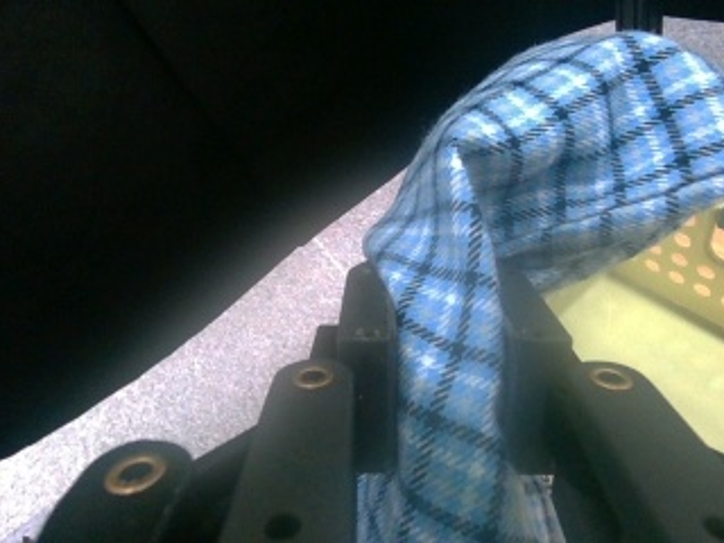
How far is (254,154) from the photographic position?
96.2 cm

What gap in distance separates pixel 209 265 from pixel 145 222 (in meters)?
0.163

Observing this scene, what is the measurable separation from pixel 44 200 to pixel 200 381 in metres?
0.468

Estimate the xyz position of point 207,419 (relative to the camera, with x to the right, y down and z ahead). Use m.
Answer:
(-0.314, 0.303, 1.016)

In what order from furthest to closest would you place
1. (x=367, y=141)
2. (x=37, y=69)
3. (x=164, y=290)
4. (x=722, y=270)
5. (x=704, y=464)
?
1. (x=367, y=141)
2. (x=164, y=290)
3. (x=37, y=69)
4. (x=722, y=270)
5. (x=704, y=464)

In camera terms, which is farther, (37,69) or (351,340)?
(37,69)

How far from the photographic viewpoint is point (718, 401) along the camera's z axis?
0.794ft

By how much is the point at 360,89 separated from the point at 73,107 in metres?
0.514

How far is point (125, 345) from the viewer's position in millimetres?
1036

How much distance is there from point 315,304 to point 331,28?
55.5 centimetres

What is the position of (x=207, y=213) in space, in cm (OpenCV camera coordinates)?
(-29.9, -11.2, 97.0)

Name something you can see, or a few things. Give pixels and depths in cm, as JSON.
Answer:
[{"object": "fabric", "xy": [541, 227], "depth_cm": 9.7}]

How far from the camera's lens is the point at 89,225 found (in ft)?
2.834

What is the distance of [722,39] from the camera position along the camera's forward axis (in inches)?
52.35

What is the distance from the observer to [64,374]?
3.297ft

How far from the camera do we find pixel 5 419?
3.285ft

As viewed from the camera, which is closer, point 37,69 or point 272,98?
point 37,69

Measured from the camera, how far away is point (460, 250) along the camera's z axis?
0.084 meters
